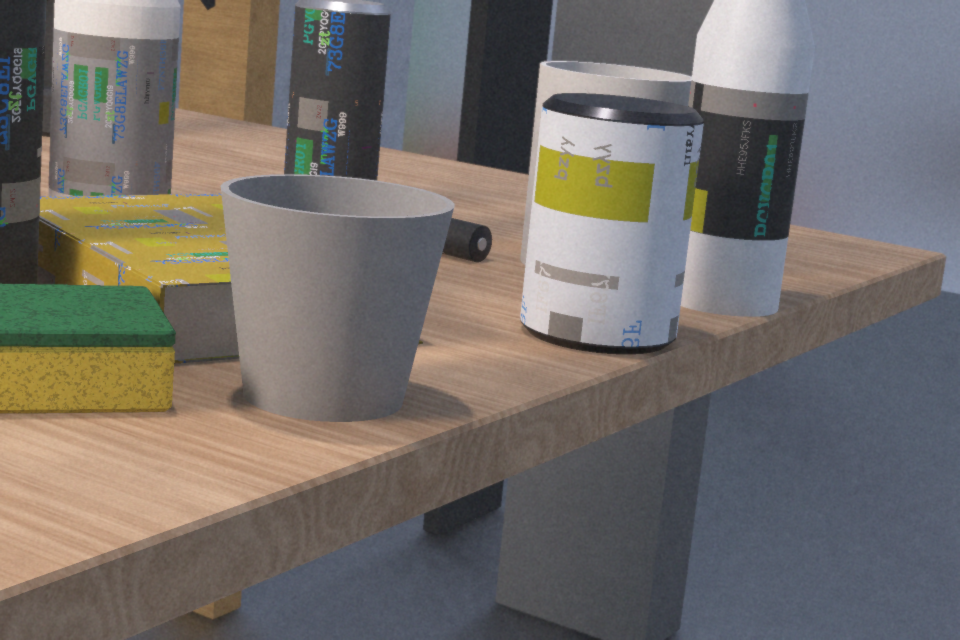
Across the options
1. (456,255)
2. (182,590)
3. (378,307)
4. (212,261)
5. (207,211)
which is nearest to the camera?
(182,590)

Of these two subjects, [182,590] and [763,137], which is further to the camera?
[763,137]

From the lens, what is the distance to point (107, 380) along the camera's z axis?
59.5cm

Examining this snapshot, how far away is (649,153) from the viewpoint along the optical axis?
2.388ft

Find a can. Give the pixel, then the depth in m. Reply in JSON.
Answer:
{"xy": [610, 222], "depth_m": 0.734}

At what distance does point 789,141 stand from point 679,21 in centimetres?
140.3

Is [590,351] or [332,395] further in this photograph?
[590,351]

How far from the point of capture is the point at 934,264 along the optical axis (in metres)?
1.08

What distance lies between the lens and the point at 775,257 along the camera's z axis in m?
0.85

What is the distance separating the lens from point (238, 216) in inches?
23.62

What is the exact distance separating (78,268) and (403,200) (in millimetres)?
163

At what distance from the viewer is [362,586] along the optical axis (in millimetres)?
2529

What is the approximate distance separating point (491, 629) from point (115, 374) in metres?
1.88

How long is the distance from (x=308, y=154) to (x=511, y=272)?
0.429 feet

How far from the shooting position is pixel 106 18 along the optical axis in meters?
0.90

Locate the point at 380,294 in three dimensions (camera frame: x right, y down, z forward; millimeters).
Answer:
(-36, -9, 600)

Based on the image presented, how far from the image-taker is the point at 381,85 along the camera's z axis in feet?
3.04

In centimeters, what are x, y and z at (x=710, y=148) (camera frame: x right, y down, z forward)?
(11.7, -8.7, 84.0)
